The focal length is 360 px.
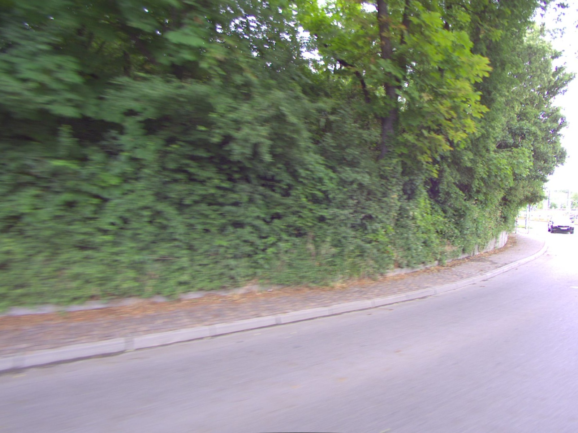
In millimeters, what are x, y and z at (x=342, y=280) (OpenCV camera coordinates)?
(1118, 1277, 7325)

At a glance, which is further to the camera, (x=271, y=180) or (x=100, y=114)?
(x=271, y=180)

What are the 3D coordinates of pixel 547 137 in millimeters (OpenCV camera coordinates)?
(14375, -4246, 19299)

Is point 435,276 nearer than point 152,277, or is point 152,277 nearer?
point 152,277

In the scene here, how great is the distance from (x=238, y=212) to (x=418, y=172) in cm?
495

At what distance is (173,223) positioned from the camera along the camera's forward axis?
570 centimetres

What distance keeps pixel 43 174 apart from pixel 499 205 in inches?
711

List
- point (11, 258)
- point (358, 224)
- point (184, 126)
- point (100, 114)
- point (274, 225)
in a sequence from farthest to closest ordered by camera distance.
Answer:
point (358, 224), point (274, 225), point (184, 126), point (100, 114), point (11, 258)

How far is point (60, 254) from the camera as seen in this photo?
5019 millimetres

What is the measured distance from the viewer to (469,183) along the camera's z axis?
12.4 meters

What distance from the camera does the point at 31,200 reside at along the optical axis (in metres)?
4.95

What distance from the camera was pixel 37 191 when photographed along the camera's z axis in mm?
5119

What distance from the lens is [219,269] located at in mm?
6059

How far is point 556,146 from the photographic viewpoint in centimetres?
2030

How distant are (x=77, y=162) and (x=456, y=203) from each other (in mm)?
11056

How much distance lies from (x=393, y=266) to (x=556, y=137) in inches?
732

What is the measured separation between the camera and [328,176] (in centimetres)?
864

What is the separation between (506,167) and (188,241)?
13146 mm

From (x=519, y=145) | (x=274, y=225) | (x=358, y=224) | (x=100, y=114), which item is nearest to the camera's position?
(x=100, y=114)

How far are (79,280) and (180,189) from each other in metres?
1.91

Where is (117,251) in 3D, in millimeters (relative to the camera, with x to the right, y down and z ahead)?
(-2550, 502, 5387)

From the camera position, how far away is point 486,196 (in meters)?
14.0
